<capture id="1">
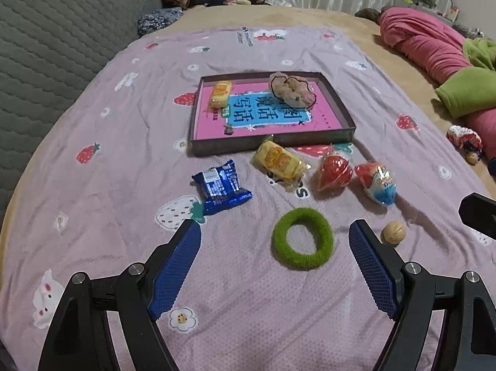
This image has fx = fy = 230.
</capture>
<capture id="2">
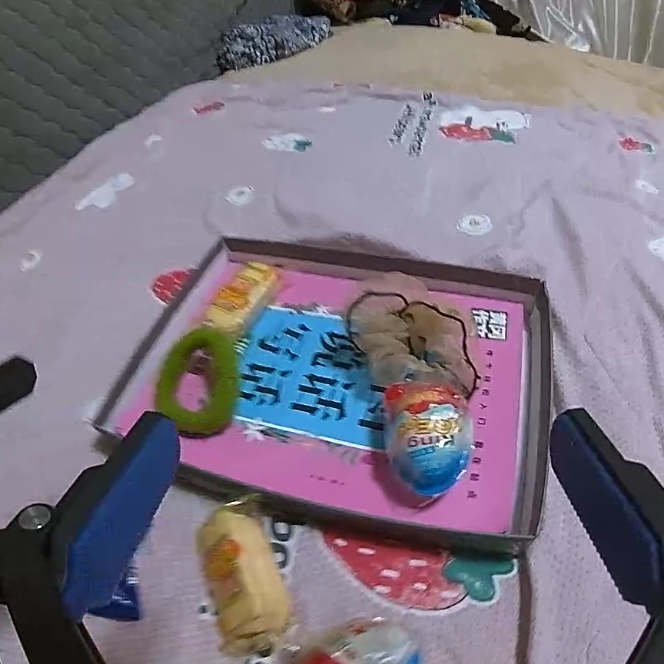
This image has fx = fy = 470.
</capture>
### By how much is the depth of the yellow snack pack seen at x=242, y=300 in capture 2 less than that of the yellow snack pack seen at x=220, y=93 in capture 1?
7.6 cm

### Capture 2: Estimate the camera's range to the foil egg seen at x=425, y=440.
about 25.9 cm

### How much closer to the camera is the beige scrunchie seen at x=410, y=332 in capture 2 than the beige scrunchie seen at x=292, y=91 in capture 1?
12.5 cm

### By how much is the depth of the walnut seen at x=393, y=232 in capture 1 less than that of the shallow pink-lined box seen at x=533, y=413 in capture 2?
4.6 cm

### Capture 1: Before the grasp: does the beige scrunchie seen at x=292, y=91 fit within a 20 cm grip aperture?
yes

